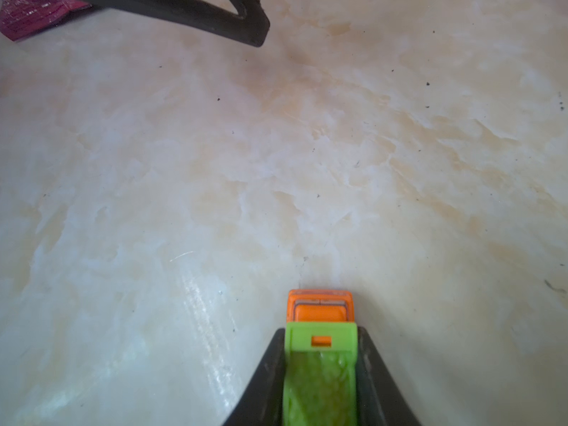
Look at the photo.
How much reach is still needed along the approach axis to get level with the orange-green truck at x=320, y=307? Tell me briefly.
Close to 0.8 centimeters.
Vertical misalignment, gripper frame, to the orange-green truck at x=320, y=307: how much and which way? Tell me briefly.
That's 0.9 centimeters up, gripper frame.
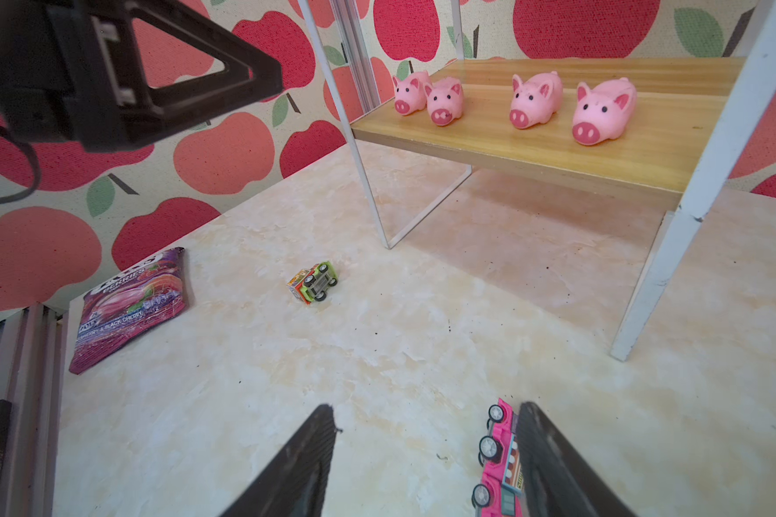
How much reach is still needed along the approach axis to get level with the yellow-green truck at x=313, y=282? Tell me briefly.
Close to 24.4 centimeters.
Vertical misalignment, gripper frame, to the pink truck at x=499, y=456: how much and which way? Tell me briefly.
That's 11.7 centimeters down, gripper frame.
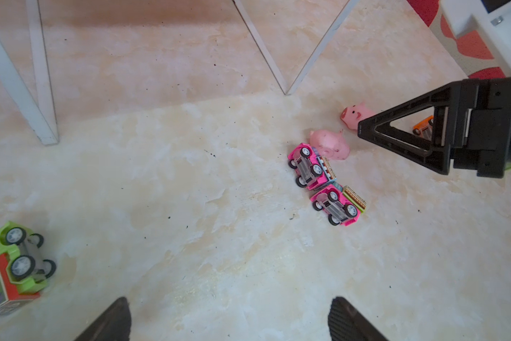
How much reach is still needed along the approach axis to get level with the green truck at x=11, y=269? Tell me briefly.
Close to 5.1 centimeters.
